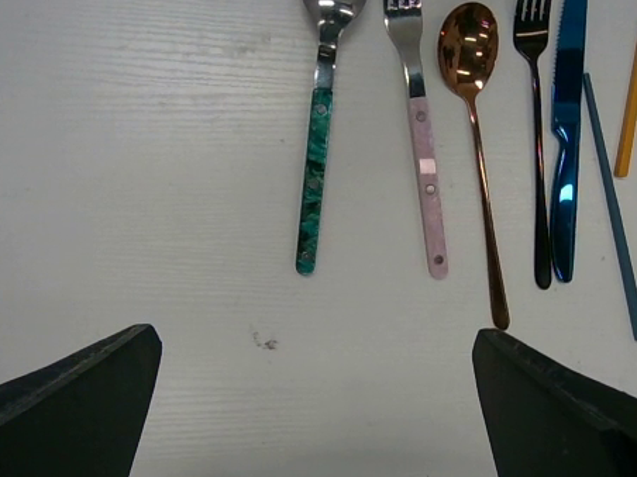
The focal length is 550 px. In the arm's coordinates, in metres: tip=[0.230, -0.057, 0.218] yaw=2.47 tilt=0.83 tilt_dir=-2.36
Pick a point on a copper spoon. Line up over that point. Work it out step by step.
Copper spoon: pixel (468, 41)
Where the gripper would land: (285, 282)
Error right in the picture ≈ 0.108 m
Error up in the picture ≈ 0.147 m
Picture right, in the arm's axes = (cos(yaw), sin(yaw)) = (cos(2.47), sin(2.47)) = (-0.783, 0.622)
Picture up, in the arm's axes = (-sin(yaw), cos(yaw)) = (-0.622, -0.783)
Move = error right · picture right + error up · picture up = 0.108 · (-0.783, 0.622) + 0.147 · (-0.622, -0.783) = (-0.176, -0.048) m
New position = tip + move = (0.230, -0.057) + (-0.176, -0.048) = (0.054, -0.105) m
Distance to move = √((-0.176)² + (-0.048)²) = 0.182 m
Lined up before moving (within 0.02 m)? 0.182 ≥ 0.02, so no
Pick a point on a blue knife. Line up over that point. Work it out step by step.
Blue knife: pixel (571, 38)
Where the gripper would land: (285, 282)
Error right in the picture ≈ 0.185 m
Error up in the picture ≈ 0.160 m
Picture right, in the arm's axes = (cos(yaw), sin(yaw)) = (cos(2.47), sin(2.47)) = (-0.783, 0.622)
Picture up, in the arm's axes = (-sin(yaw), cos(yaw)) = (-0.622, -0.783)
Move = error right · picture right + error up · picture up = 0.185 · (-0.783, 0.622) + 0.160 · (-0.622, -0.783) = (-0.244, -0.010) m
New position = tip + move = (0.230, -0.057) + (-0.244, -0.010) = (-0.014, -0.067) m
Distance to move = √((-0.244)² + (-0.010)²) = 0.244 m
Lined up before moving (within 0.02 m)? 0.244 ≥ 0.02, so no
